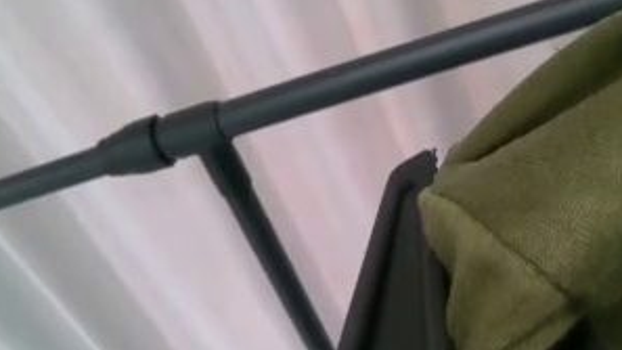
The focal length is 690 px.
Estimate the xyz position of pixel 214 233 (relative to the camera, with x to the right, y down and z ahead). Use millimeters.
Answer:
(-173, 111, 1286)

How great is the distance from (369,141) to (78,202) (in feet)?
1.760

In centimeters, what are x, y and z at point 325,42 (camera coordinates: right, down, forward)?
(2.7, -20.9, 109.9)

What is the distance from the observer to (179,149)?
1.509 feet

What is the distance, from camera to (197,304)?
1409 mm

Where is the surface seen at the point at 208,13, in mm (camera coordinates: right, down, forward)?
(-156, -251, 1099)

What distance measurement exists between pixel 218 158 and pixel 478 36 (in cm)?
19.1

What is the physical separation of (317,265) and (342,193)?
19.5 cm

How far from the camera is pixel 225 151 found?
47.1 centimetres

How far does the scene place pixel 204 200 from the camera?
4.051 ft

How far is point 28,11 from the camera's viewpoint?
1.101 metres

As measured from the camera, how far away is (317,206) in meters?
1.299

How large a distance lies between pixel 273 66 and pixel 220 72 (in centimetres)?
9.1

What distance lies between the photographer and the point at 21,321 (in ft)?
4.657

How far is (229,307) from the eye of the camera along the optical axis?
55.20 inches

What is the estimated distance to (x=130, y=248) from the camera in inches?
52.73
